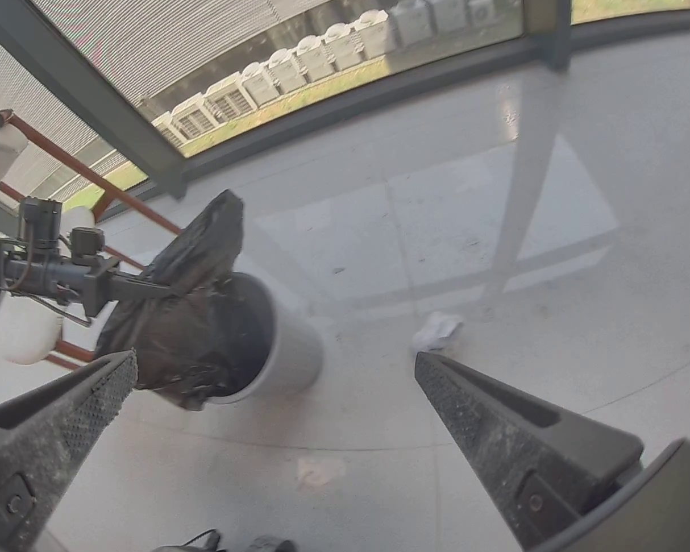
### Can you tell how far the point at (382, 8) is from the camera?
Maybe 660 millimeters.

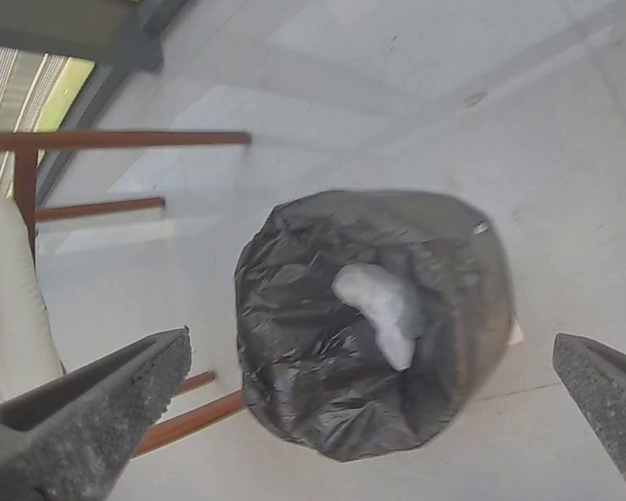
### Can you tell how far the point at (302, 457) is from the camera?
Maybe 770 millimeters.

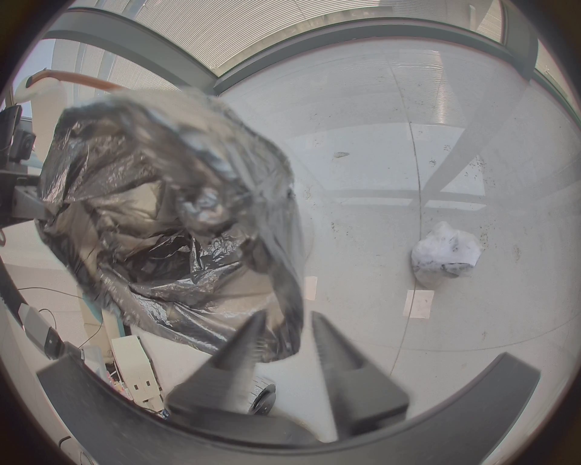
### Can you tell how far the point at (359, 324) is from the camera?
Maybe 275 millimeters.

